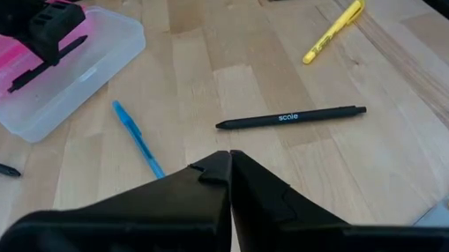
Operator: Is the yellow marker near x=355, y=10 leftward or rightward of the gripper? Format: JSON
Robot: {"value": "right"}
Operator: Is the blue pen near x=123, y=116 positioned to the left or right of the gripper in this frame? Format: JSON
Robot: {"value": "left"}
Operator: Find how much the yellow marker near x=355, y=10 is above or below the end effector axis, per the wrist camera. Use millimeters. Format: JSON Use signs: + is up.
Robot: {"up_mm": 59}
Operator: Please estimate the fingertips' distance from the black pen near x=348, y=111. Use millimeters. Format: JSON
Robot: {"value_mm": 218}
